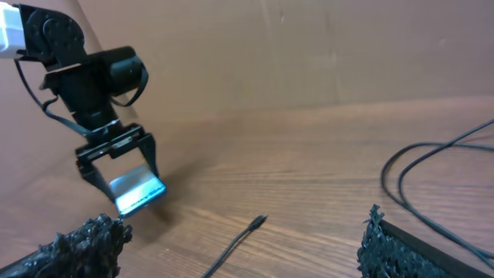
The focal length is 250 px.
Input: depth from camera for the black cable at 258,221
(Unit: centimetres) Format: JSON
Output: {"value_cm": 36.4}
